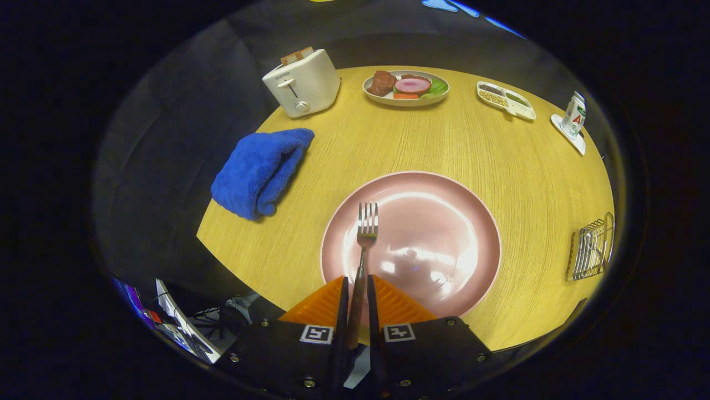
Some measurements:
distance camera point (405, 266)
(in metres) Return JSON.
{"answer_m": 0.190}
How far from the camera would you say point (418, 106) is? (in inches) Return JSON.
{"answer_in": 12.1}
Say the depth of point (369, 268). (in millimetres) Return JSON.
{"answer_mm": 198}
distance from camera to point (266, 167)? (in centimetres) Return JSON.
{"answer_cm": 22.8}
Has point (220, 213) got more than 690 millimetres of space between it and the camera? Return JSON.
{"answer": false}
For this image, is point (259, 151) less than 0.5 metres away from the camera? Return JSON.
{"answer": true}
